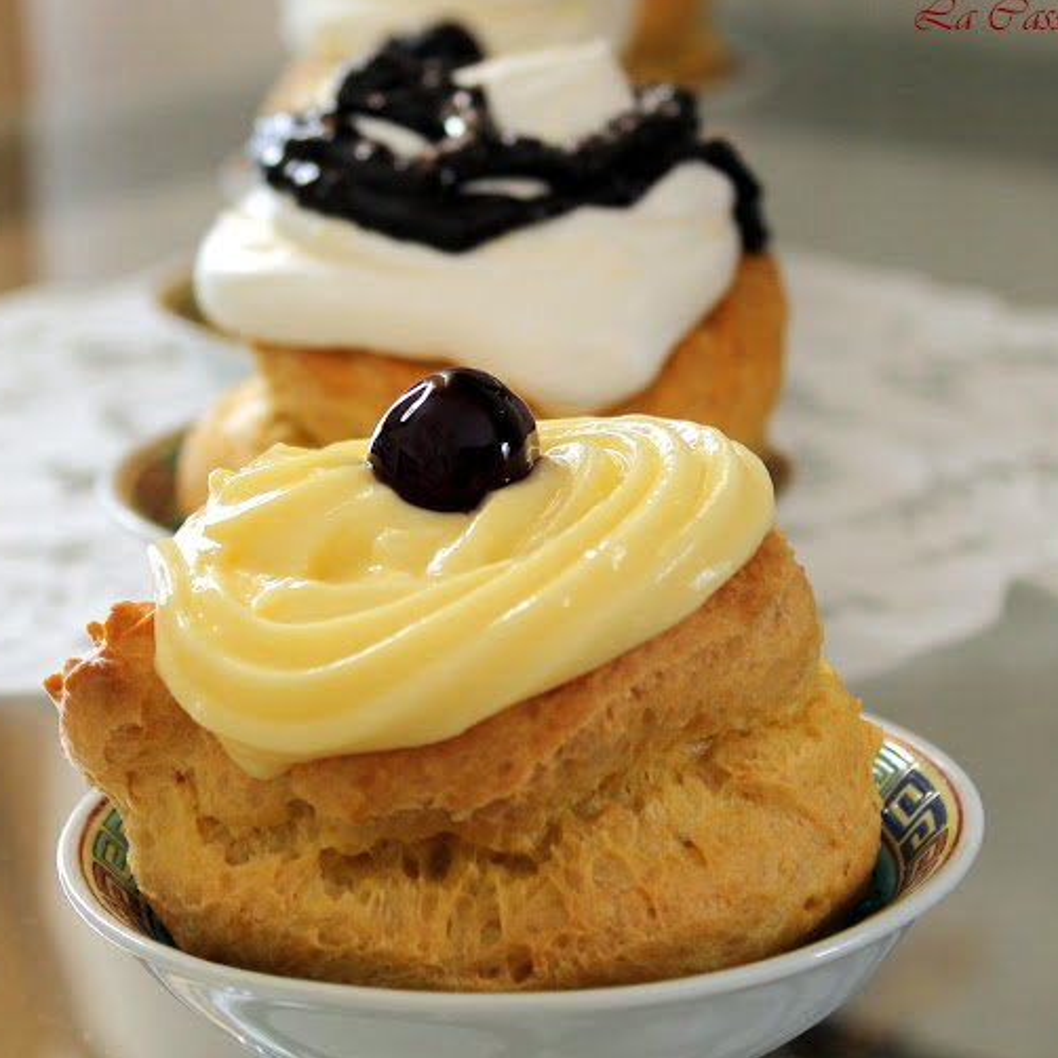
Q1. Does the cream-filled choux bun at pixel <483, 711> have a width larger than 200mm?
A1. no

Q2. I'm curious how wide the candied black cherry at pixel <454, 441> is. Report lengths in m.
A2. about 0.017m

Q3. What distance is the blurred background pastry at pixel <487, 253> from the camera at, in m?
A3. about 0.477m

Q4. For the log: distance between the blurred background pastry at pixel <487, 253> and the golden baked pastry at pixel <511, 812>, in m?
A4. about 0.182m

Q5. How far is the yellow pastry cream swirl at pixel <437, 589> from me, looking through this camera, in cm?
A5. about 30.9cm

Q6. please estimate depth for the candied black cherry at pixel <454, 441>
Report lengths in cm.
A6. about 32.2cm

